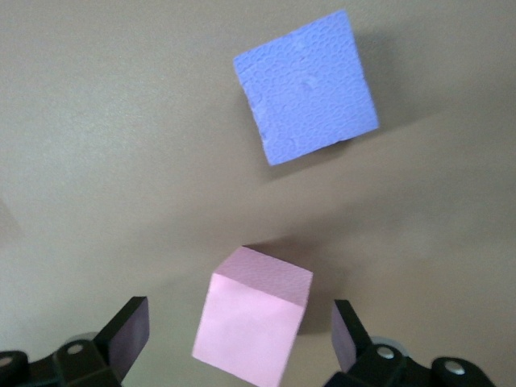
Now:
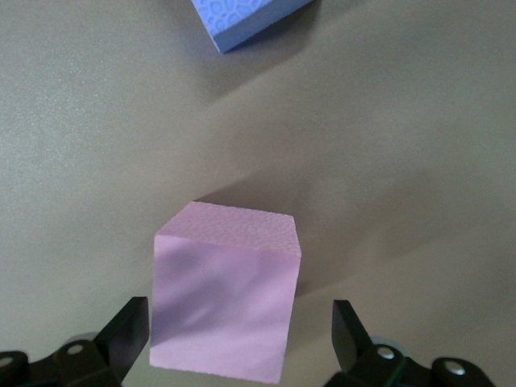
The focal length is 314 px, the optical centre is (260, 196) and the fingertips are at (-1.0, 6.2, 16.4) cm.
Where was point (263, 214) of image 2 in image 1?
[289, 267]
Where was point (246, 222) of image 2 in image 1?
[275, 273]
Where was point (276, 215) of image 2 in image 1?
[300, 270]
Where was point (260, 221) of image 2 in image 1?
[285, 273]
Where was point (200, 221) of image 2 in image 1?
[243, 266]
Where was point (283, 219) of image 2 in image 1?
[303, 274]
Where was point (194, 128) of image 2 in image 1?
[253, 196]
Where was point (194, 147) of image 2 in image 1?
[250, 209]
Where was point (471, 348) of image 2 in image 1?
out of view
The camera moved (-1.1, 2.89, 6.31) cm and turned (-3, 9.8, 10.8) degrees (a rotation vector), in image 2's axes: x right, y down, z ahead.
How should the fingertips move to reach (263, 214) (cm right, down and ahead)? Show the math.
Same point in image 1: (289, 267)
Lens distortion: small
Corrected for the turn = (289, 267) rotated by (3, -9.8, -10.8) degrees = (247, 248)
Disparity in y = 248 − 214 = 34 px
Pixels from centre = 248 − 196 = 52 px
Depth = (focal length × move down − pixels from centre × move ahead) ÷ disparity = (314 × 2.89 − 52 × 6.31) ÷ 34 = (907.46 − 328.12) ÷ 34 = 579.34 ÷ 34 = 17.0 cm
Right of the camera = (x − centre x) × depth ÷ focal length = (263 − 260) × 17.0 ÷ 314 = 0.2 cm
Down from the camera = (y − centre y) × depth ÷ focal length = (214 − 196) × 17.0 ÷ 314 = 1.0 cm
Offset = (right, down, depth) − fingertips = (0.2, 1.0, 17.0) − (-1.0, 6.2, 16.4) = (1.2, -5.2, 0.6) cm
Between the fingers? no
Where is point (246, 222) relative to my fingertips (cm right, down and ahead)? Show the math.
Same point in image 1: (275, 273)
Lens distortion: small
Corrected for the turn = (275, 273) rotated by (3, -9.8, -10.8) degrees = (234, 257)
Disparity in y = 257 − 222 = 35 px
Pixels from centre = 257 − 196 = 61 px
Depth = (focal length × move down − pixels from centre × move ahead) ÷ disparity = (314 × 2.89 − 61 × 6.31) ÷ 35 = (907.46 − 384.91) ÷ 35 = 522.55 ÷ 35 = 14.9 cm
Right of the camera = (x − centre x) × depth ÷ focal length = (246 − 260) × 14.9 ÷ 314 = -0.7 cm
Down from the camera = (y − centre y) × depth ÷ focal length = (222 − 196) × 14.9 ÷ 314 = 1.2 cm
Offset = (right, down, depth) − fingertips = (-0.7, 1.2, 14.9) − (-1.0, 6.2, 16.4) = (0.3, -5.0, -1.5) cm
Between the fingers? no
